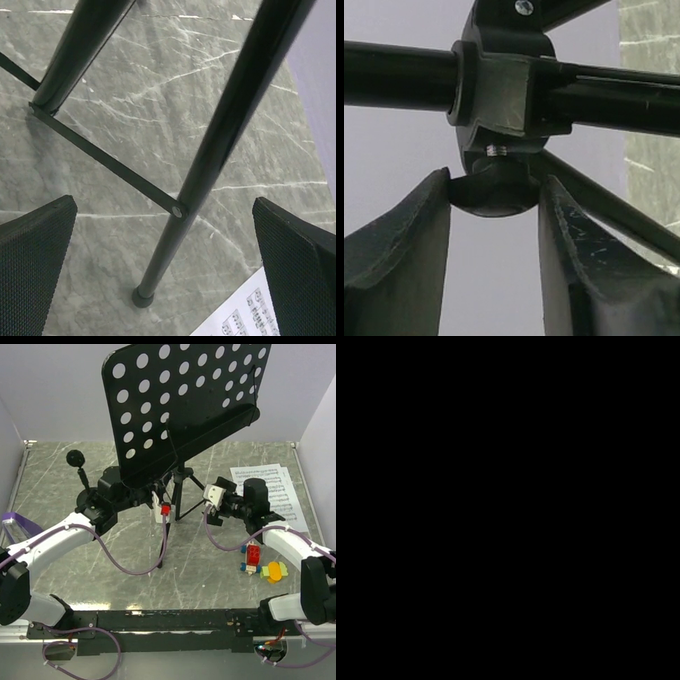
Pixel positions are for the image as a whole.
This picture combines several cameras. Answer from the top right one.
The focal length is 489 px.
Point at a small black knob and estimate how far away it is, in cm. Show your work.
Position in the image: (492, 201)
Edges: (493, 157), (493, 216)
Size in the image = 216 - 157 = 59 px
Actual size ~ 1.7 cm
Depth = focal length * actual size / size in the image = 489 * 1.7 / 59 = 14.1 cm
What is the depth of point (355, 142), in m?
0.53
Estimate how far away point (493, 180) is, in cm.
13.7
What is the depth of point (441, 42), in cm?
57.6
